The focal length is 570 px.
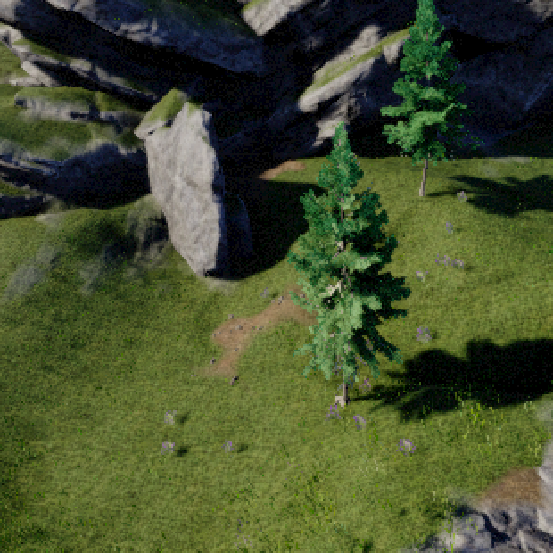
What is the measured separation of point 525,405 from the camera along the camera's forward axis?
63.5 feet

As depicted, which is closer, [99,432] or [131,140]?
[99,432]

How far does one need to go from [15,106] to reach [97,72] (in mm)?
5394

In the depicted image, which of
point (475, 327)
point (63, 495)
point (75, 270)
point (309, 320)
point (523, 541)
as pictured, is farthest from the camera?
point (75, 270)

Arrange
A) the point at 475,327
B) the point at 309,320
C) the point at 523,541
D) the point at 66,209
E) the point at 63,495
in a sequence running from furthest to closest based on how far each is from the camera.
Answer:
the point at 66,209
the point at 309,320
the point at 475,327
the point at 63,495
the point at 523,541

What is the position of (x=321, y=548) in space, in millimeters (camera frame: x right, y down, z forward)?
(1245, 7267, 17370)

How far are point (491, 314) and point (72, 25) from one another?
29.0 m

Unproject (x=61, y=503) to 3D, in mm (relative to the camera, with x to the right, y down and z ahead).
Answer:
(-7797, 7953, 22470)

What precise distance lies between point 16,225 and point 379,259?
2343 centimetres

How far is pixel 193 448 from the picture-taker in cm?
2348

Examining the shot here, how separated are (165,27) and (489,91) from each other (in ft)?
71.9

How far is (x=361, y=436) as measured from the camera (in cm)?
2066

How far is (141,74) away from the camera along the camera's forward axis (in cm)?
3540

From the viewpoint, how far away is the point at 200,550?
2037cm

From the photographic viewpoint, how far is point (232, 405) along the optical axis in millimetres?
24850

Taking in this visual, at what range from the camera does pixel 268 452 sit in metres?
22.4

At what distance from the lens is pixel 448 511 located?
52.4 ft

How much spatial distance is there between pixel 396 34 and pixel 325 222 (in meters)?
19.4

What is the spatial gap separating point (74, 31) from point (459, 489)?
32.2 m

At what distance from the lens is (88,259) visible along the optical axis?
31.5 meters

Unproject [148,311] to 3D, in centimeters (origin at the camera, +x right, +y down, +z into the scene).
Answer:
(-661, 156, 3030)

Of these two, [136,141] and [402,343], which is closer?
[402,343]

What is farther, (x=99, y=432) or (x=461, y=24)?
(x=461, y=24)
